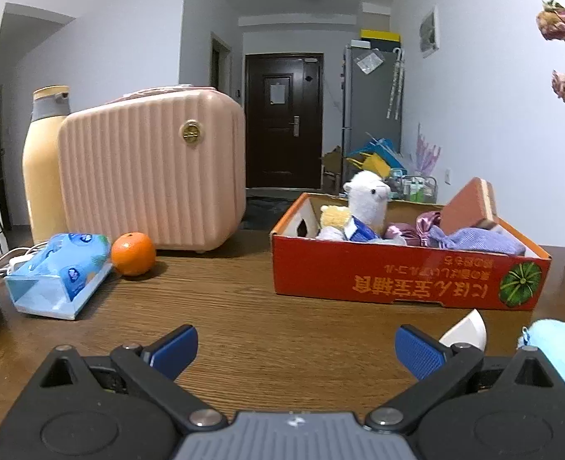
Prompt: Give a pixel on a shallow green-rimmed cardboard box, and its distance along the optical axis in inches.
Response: No shallow green-rimmed cardboard box in view

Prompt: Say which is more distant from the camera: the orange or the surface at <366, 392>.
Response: The orange

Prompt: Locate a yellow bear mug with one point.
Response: Yellow bear mug not found

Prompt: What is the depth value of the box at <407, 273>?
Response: About 11.8 inches

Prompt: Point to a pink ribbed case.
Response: <152, 169>

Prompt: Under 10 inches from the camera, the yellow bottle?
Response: No

